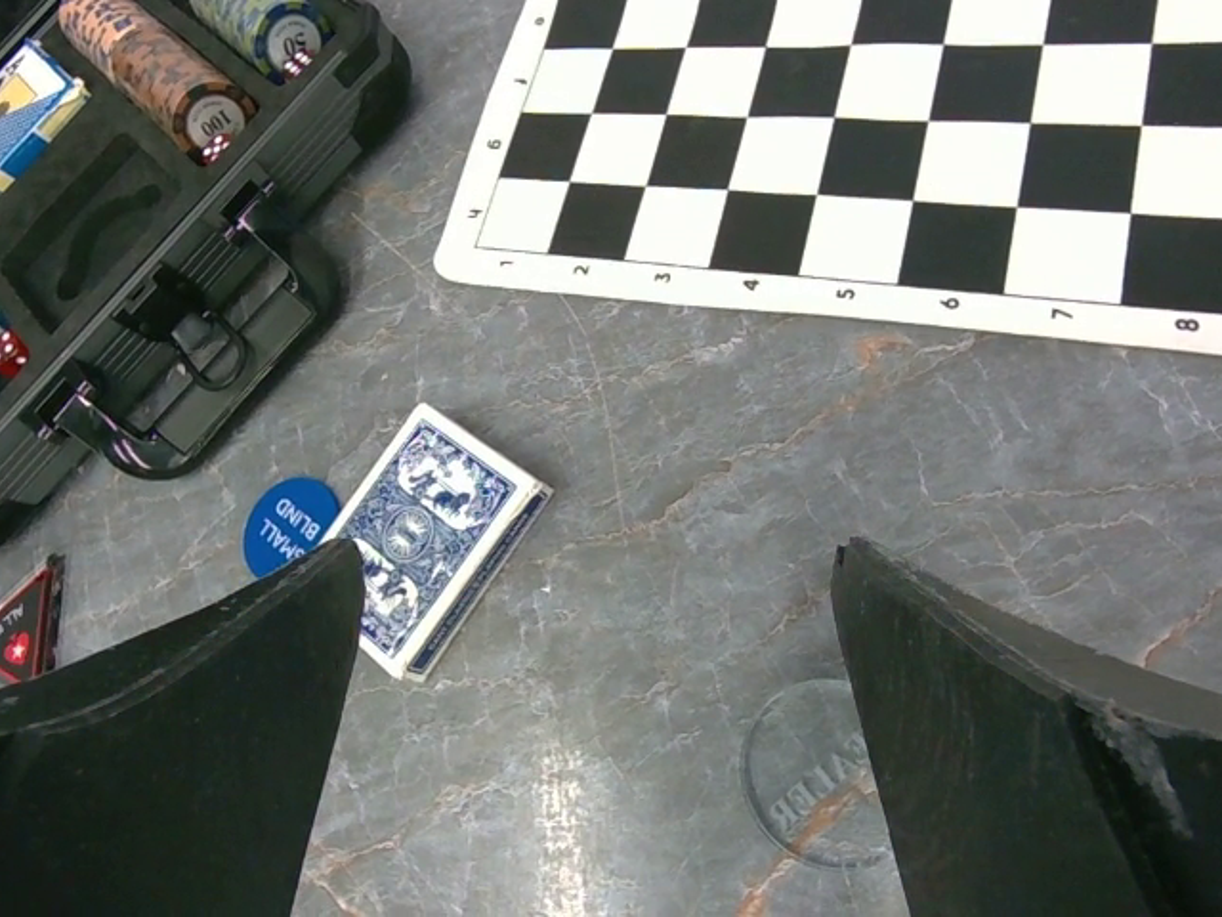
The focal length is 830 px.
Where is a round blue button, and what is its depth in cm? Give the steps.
Pixel: (296, 511)
Endpoints: (245, 549), (331, 492)
Size in pixels = sqrt((331 - 245)^2 + (549 - 492)^2) = 103 px
Real size: about 4.7 cm
Distance from the camera = focal length * real size / size in pixels = 830 * 4.7 / 103 = 37.9 cm
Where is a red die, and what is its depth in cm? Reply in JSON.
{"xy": [10, 354], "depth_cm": 38.6}
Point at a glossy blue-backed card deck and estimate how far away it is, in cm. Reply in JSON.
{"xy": [443, 511], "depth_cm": 31.8}
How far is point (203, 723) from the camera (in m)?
0.089
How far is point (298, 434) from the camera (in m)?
0.376
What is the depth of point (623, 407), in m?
0.329
